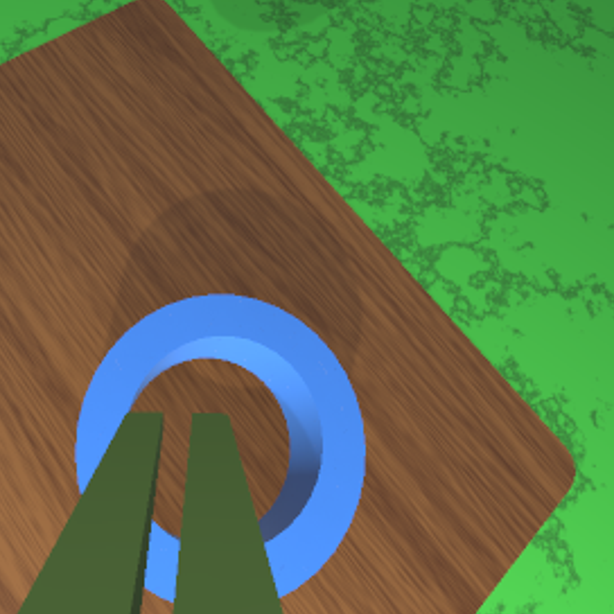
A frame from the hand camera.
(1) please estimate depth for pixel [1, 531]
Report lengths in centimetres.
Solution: 25.5 cm.
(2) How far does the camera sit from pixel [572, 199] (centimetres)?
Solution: 38.8 cm.
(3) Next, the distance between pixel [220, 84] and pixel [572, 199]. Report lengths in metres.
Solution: 0.223 m.
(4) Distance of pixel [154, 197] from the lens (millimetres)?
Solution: 308 mm.
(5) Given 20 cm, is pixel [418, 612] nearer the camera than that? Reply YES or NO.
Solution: NO.
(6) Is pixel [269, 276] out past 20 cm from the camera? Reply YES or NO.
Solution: YES.
